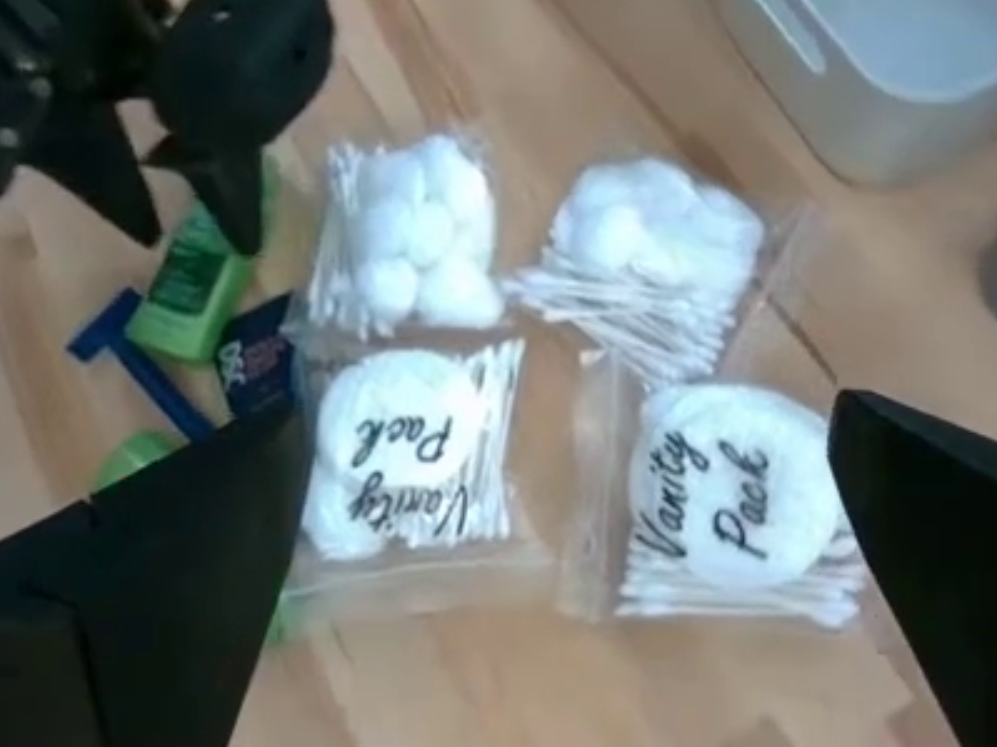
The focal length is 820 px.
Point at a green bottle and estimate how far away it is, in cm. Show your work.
Pixel: (203, 278)
Edge pixels: (162, 270), (235, 307)
Size in the image = √((235 - 162)² + (307 - 270)²) = 82 px
Real size ≈ 3.7 cm
Depth = focal length · real size / size in the image = 820 · 3.7 / 82 = 37.0 cm
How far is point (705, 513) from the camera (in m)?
0.277
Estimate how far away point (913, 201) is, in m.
0.325
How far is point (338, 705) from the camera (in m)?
0.301
